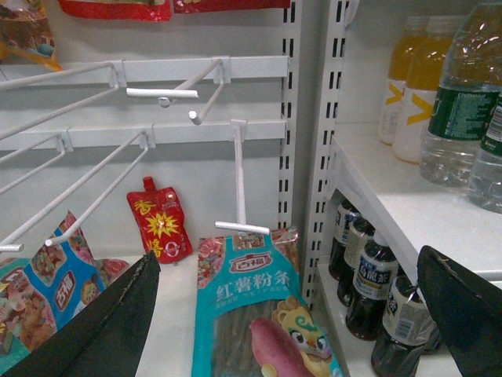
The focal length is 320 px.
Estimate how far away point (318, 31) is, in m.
0.496
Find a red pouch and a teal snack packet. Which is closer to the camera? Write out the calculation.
Red pouch: pixel (161, 221), depth ≈ 59.5 cm
Teal snack packet: pixel (259, 315), depth ≈ 45.7 cm
Depths: 45.7 < 59.5
Answer: teal snack packet
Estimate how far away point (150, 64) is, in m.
0.446
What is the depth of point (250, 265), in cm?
55.5
